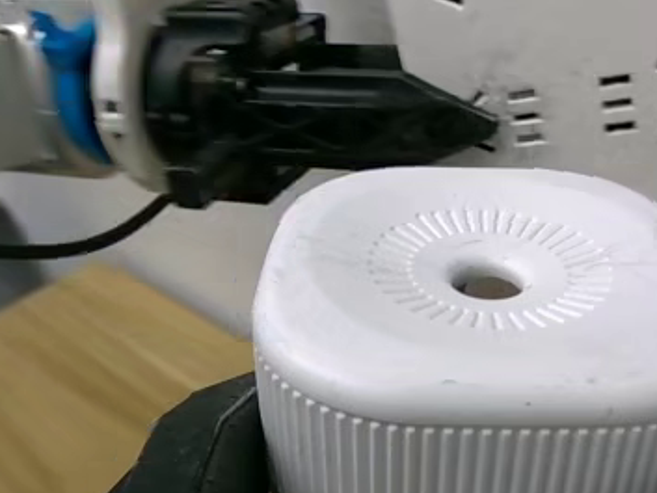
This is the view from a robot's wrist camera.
- So how much further back is point (x=453, y=34) than point (x=523, y=367), then? Measure in centimetres. A rough figure will do. Leave out the unit.
= 14
- Between point (x=58, y=71) and point (x=507, y=190), how far is it? Measure in centimetres. A rough figure will do. Leave out the unit.
= 18
- If I'm looking through this camera, how far away is point (x=10, y=399)? Measure in centimetres. A rough figure will do. Leave out the unit.
= 55
- Is distance camera to point (x=58, y=71) smaller than 50cm? (yes/no)
= yes
- Is point (x=116, y=417) at less than 100cm from the camera? (yes/no)
= yes
- Point (x=507, y=190) — depth? Measure in centimetres. A rough figure will do. Leave out the unit.
= 11
- Please tell me the depth of point (x=453, y=376) as seen from the camera. Measure in centimetres. A rough figure will do. Leave out the unit.
= 7
